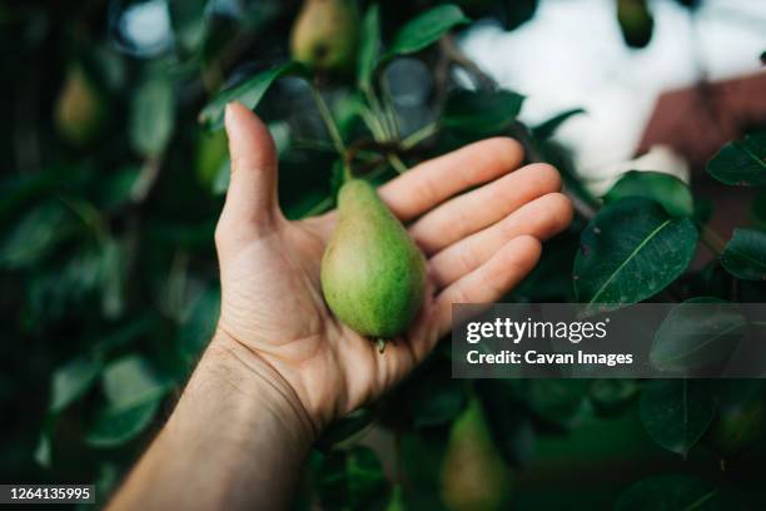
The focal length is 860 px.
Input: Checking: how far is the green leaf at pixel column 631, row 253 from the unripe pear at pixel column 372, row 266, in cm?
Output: approx 12.1 cm
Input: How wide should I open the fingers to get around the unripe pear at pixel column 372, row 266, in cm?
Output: I'd estimate 5.0 cm.
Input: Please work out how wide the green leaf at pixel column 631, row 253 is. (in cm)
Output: Something like 4.6 cm.
